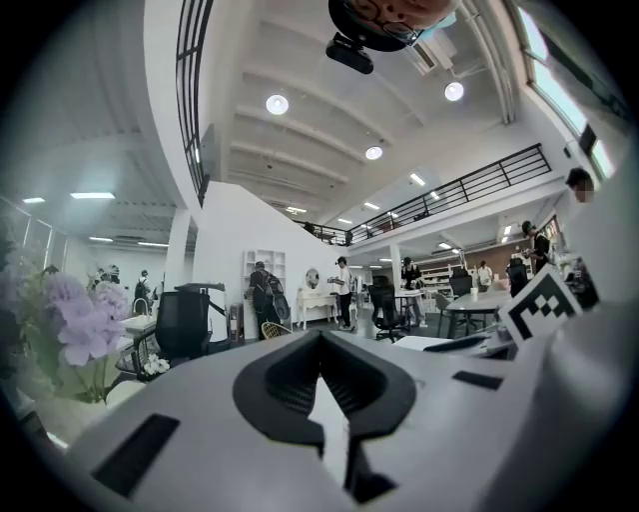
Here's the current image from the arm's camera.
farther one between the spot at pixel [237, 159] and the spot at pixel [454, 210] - the spot at pixel [237, 159]
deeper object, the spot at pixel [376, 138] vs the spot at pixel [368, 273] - the spot at pixel [368, 273]
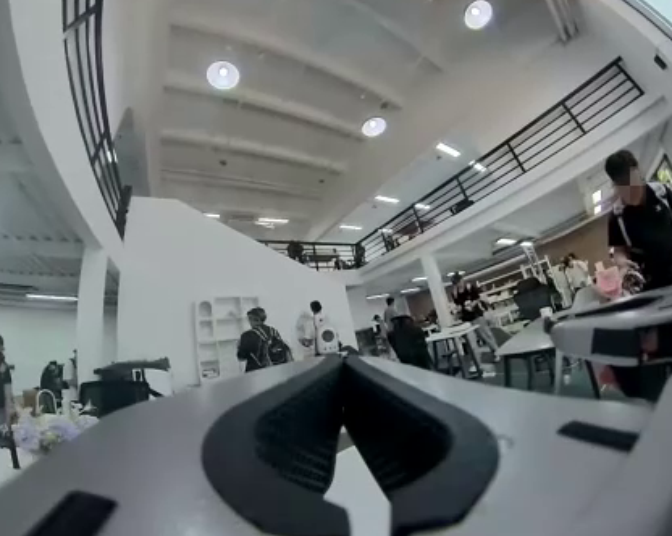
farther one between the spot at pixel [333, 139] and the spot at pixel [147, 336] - the spot at pixel [333, 139]
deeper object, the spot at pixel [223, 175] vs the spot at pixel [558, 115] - the spot at pixel [223, 175]
